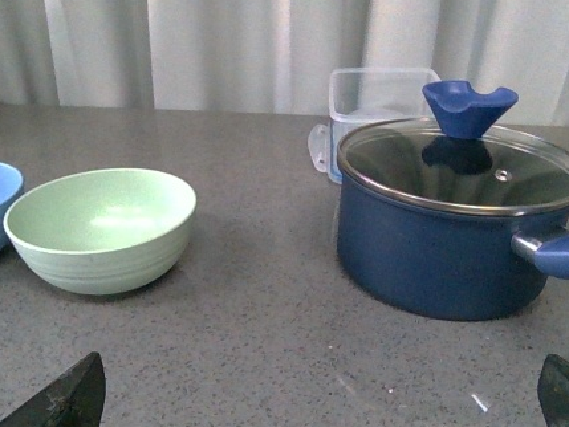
The spot at [187, 35] has a depth from the camera of 731 millimetres.
Out of the spot at [247, 251] and the spot at [33, 51], the one further from the camera is the spot at [33, 51].
The distance from the camera to the spot at [387, 289] is 363 millimetres.
Measured in 3D, the distance from the spot at [421, 409] to the spot at [33, 51] is 751 millimetres.
The distance between the camera and the spot at [452, 93] comes out to 369 millimetres.
